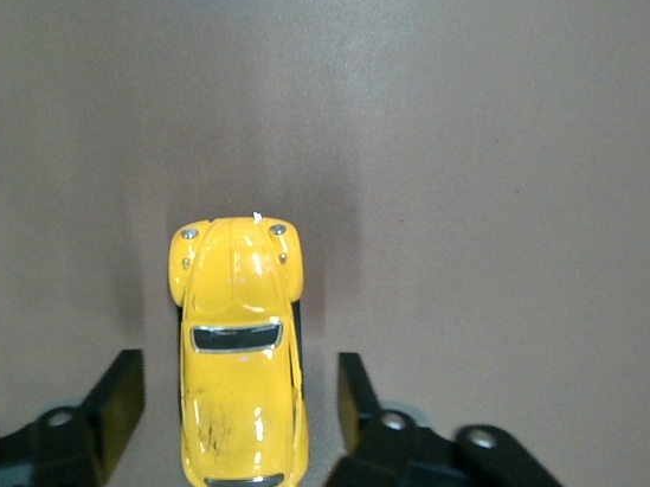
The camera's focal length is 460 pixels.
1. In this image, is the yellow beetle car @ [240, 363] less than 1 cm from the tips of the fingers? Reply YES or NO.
NO
